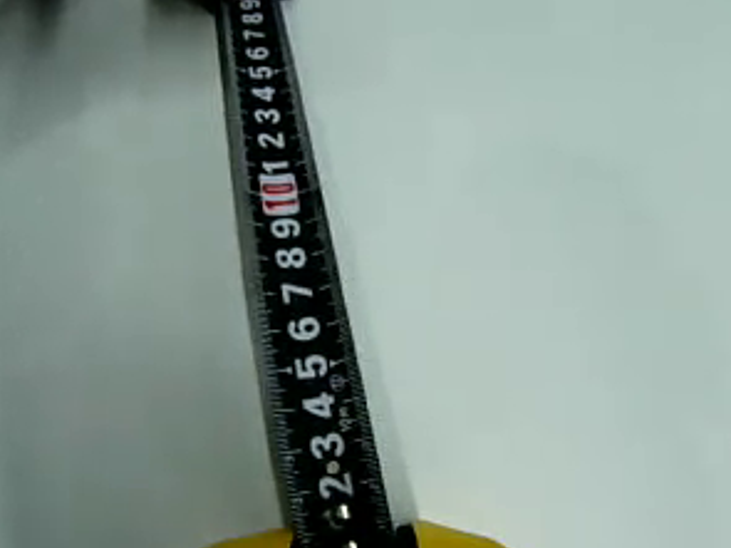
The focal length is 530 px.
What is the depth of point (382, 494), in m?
0.11
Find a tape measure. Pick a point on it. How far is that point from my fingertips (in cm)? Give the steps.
Where the fingertips would meet: at (367, 508), depth ≈ 12.5 cm
Tape measure: at (315, 410), depth ≈ 11.3 cm
Forward = object depth - fingertip depth = 11.3 - 12.5 = -1.2 cm
Right of the fingertips ≈ -1.2 cm
Down from the fingertips ≈ -3.0 cm
Distance = √(forward² + right² + down²) = √((-1.2)² + (-1.2)² + (-3.0)²) = 3.4 cm
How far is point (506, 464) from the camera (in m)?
0.13
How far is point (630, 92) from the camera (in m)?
0.17
